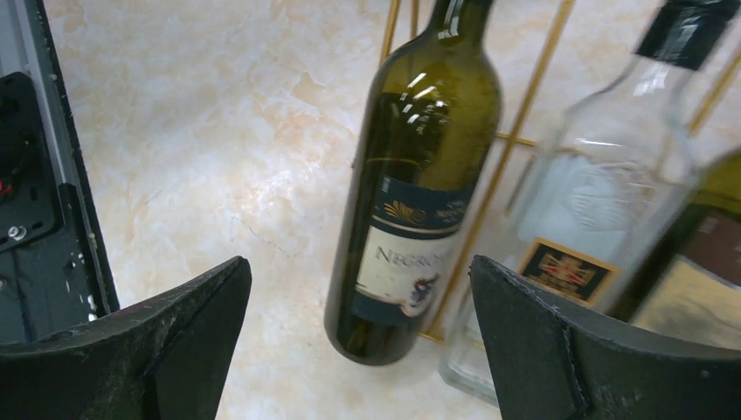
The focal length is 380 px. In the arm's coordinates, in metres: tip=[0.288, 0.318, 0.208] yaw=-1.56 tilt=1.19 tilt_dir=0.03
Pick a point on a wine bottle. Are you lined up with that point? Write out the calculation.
Wine bottle: pixel (680, 301)
Going straight down, the gripper lands at: (370, 290)
Error right in the picture ≈ 0.163 m
Error up in the picture ≈ -0.011 m
Picture right, in the arm's axes = (cos(yaw), sin(yaw)) = (cos(-1.56), sin(-1.56)) = (0.011, -1.000)
Picture up, in the arm's axes = (-sin(yaw), cos(yaw)) = (1.000, 0.011)
Move = error right × picture right + error up × picture up = 0.163 × (0.011, -1.000) + (-0.011) × (1.000, 0.011) = (-0.009, -0.163) m
Goal = tip + move = (0.288, 0.318) + (-0.009, -0.163) = (0.279, 0.155) m
Length of the move = √((-0.009)² + (-0.163)²) = 0.163 m
Lined up (within 0.02 m)? 0.163 ≥ 0.02, so no
